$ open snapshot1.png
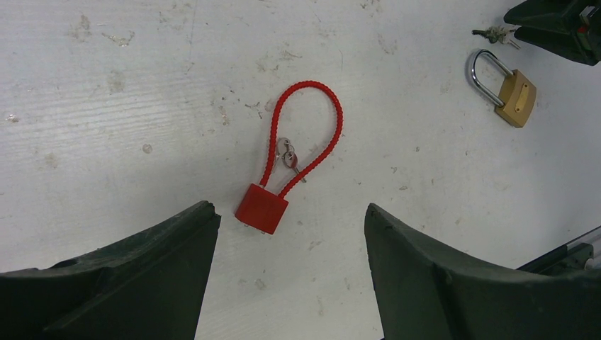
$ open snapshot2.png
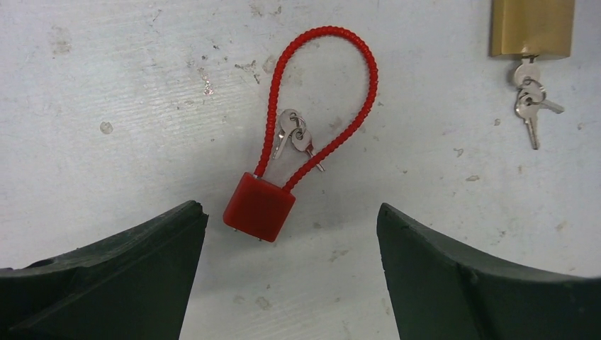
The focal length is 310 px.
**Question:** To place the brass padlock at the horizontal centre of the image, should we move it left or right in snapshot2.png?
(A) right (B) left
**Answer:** (B)

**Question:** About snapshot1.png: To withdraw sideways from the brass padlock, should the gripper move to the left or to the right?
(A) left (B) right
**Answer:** (A)

